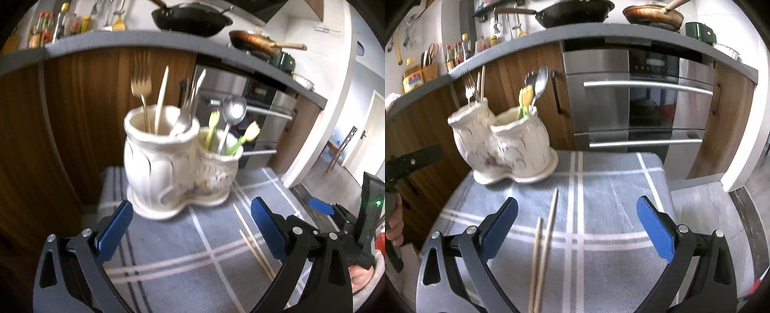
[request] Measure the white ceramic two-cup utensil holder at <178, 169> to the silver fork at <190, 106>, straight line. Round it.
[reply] About 7 cm.
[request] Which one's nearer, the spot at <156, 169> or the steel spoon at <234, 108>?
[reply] The spot at <156, 169>.
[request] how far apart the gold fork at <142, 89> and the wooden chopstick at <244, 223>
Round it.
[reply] About 28 cm.
